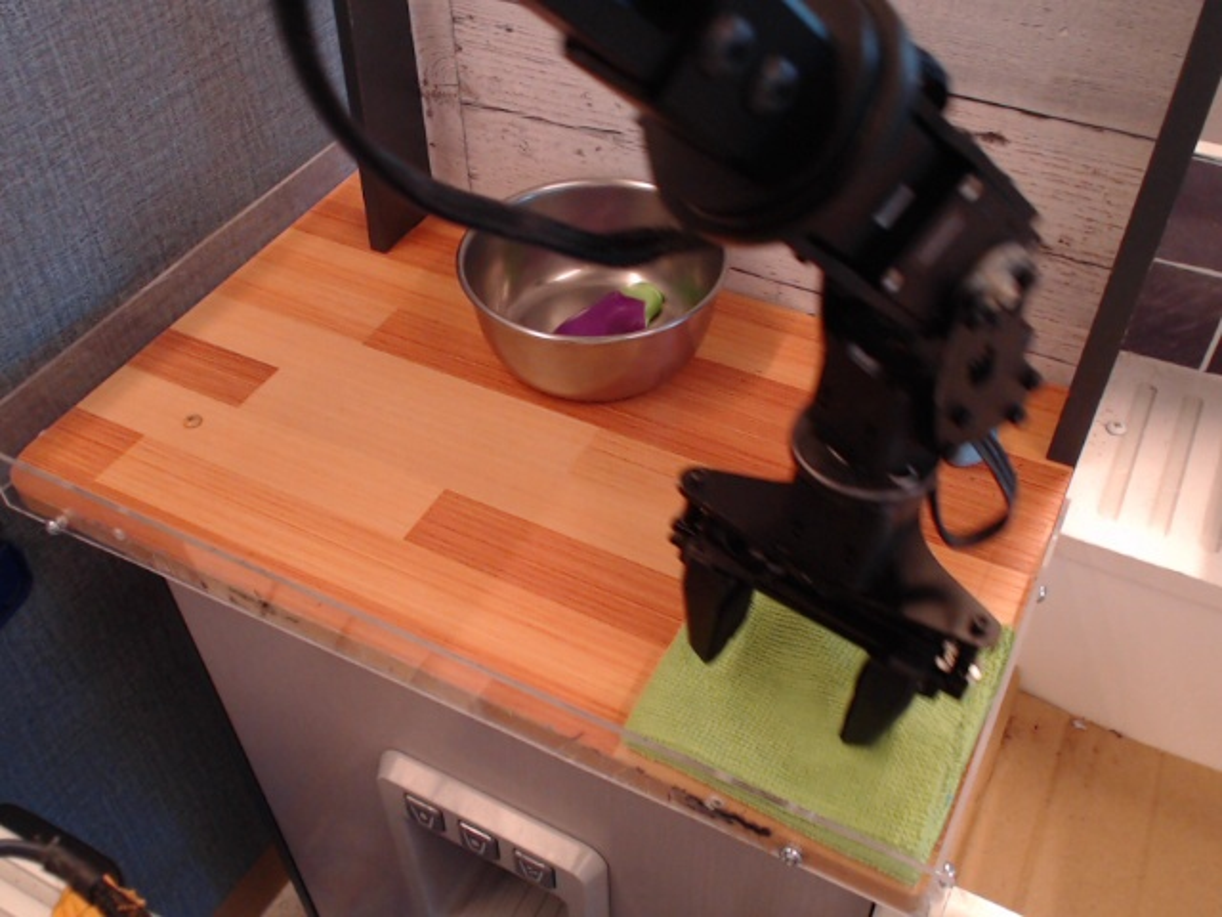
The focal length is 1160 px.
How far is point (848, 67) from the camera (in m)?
0.18
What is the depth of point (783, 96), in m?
0.18
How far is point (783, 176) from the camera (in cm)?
19.0
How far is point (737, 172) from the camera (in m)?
0.19
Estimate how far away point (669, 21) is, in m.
0.17
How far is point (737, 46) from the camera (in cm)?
17.3
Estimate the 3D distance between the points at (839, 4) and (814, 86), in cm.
1.4
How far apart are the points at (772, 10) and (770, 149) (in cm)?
2.3
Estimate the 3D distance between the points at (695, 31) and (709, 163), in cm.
3.1
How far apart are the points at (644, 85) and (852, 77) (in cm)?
3.8
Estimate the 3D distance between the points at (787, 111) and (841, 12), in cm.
1.7
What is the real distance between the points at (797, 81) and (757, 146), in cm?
1.2
